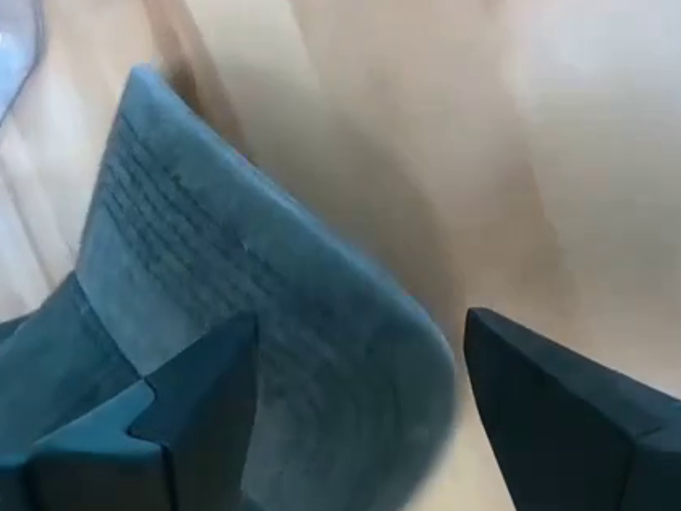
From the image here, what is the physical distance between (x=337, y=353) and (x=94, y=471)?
0.076m

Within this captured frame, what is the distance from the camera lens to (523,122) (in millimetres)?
106

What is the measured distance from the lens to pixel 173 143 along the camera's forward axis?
0.129 m

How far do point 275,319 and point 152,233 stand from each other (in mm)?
45

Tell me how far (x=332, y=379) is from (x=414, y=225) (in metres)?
0.041

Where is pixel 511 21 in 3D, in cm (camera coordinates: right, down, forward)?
(3.3, -4.5, 10.1)

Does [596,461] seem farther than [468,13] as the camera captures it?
No

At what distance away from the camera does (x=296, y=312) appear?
117 mm

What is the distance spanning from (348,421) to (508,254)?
0.166ft

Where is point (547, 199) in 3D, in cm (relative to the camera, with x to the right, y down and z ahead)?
(4.2, -1.1, 10.8)

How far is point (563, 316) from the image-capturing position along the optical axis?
0.113 metres

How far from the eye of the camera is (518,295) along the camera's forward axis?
118 mm

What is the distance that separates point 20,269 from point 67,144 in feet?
0.367

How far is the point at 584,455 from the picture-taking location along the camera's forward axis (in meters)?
0.069

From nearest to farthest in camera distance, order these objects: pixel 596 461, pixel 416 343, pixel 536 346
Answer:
pixel 596 461
pixel 536 346
pixel 416 343

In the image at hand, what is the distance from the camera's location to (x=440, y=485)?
0.487 ft

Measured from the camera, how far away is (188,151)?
0.416 feet

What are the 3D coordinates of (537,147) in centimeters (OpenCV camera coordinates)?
(3.9, -2.1, 10.6)

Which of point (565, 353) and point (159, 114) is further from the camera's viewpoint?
point (159, 114)

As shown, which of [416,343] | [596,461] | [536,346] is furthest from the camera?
[416,343]

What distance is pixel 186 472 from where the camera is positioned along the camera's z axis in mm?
61

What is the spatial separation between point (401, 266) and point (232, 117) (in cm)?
6.7

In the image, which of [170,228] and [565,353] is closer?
[565,353]
